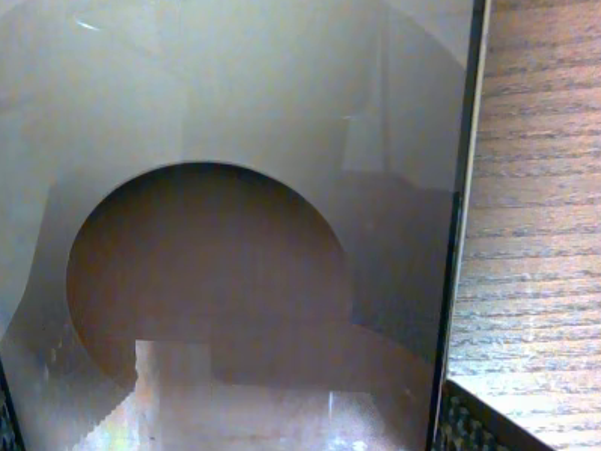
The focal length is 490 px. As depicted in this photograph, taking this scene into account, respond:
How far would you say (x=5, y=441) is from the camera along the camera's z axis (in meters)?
0.07

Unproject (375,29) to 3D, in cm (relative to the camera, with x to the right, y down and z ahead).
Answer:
(0.9, -2.5, 6.5)

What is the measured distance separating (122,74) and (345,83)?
2.9 cm

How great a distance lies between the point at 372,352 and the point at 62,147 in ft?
0.19

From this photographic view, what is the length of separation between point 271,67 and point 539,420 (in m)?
0.09

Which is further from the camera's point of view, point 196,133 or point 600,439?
point 600,439

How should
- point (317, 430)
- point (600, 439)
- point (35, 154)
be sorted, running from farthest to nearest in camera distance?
1. point (600, 439)
2. point (317, 430)
3. point (35, 154)

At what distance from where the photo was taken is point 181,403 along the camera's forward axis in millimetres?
81

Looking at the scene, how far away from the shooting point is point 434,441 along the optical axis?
9.1 cm

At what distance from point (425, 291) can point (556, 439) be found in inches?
2.11

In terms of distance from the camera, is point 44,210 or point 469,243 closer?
point 44,210

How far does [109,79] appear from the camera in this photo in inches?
2.44

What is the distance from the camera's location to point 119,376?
78 millimetres

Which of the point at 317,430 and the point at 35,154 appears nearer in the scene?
the point at 35,154

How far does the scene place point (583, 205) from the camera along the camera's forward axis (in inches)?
3.50

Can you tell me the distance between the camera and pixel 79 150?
6.5 centimetres

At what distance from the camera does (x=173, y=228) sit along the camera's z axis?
71 millimetres

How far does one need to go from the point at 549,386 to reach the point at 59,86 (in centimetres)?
10.2

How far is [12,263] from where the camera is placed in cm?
7.0

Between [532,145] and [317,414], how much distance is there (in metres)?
0.06

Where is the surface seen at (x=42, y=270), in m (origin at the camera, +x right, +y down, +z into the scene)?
(-0.040, 0.007, 0.071)

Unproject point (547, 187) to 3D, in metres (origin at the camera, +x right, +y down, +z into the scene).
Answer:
(0.040, -0.006, 0.087)

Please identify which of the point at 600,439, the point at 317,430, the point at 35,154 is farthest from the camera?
the point at 600,439
